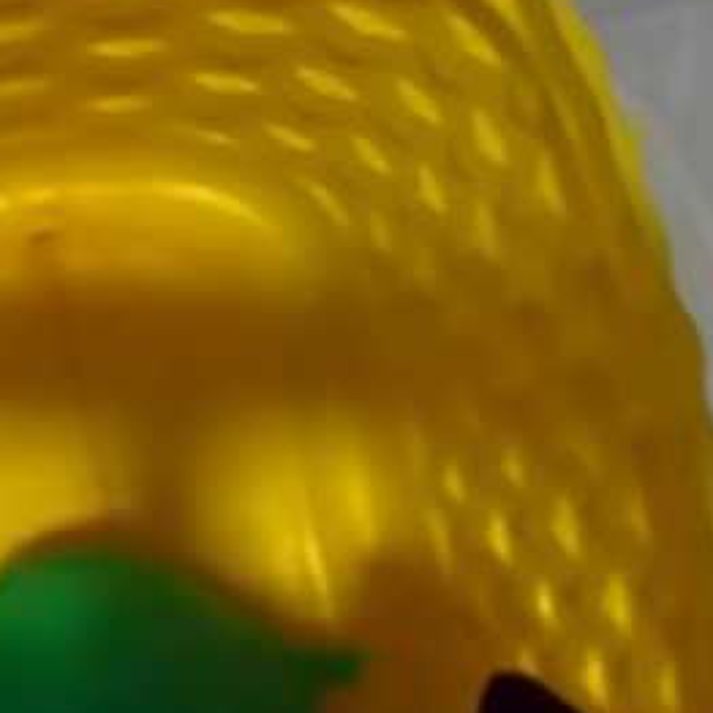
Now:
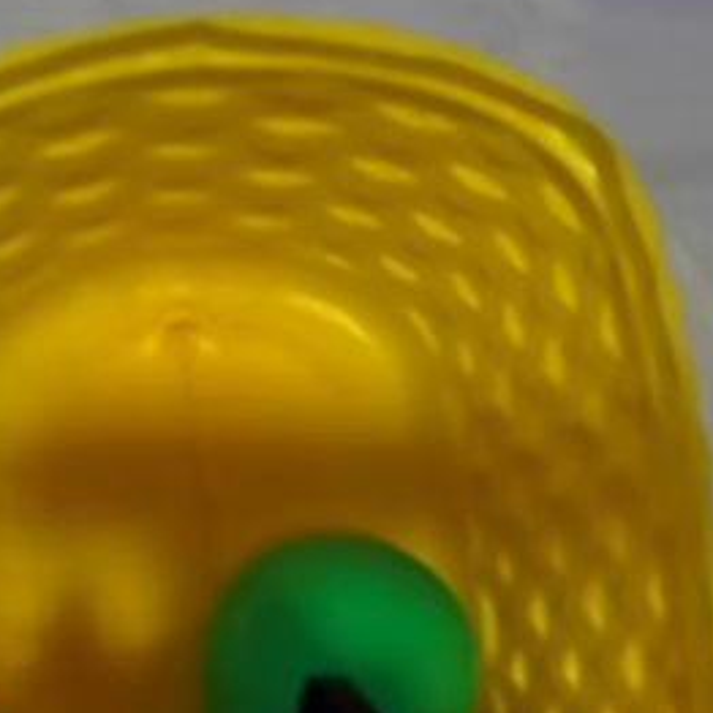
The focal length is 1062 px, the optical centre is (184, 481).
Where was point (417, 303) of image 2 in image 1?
[317, 174]
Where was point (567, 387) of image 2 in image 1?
[503, 254]
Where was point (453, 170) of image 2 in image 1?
[335, 10]
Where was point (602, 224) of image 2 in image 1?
[527, 56]
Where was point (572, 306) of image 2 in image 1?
[501, 160]
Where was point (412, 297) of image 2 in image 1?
[309, 169]
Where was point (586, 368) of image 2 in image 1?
[523, 231]
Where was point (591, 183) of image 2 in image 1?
[508, 6]
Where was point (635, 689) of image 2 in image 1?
[623, 627]
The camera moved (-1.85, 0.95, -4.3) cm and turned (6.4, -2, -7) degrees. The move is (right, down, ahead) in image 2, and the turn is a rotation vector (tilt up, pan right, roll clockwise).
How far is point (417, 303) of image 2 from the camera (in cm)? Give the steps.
Match in image 1: (317, 174)
Lens distortion: too large to triangulate
Depth by eye ≈ 27.6 cm
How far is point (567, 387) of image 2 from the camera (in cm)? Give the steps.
Match in image 1: (503, 254)
Lens distortion: too large to triangulate
Depth by eye ≈ 23.0 cm
